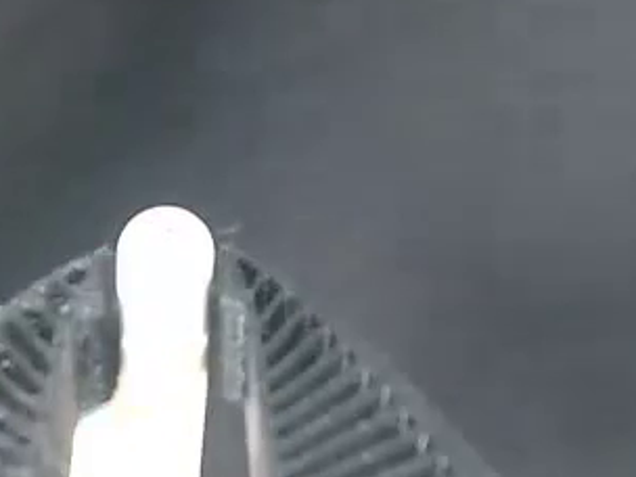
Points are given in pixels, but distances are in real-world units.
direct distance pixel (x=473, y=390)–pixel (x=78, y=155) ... 13 cm
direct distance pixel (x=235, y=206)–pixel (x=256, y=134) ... 2 cm
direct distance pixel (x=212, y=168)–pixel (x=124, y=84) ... 3 cm
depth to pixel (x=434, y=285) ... 27 cm
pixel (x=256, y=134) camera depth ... 26 cm
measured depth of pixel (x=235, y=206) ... 26 cm
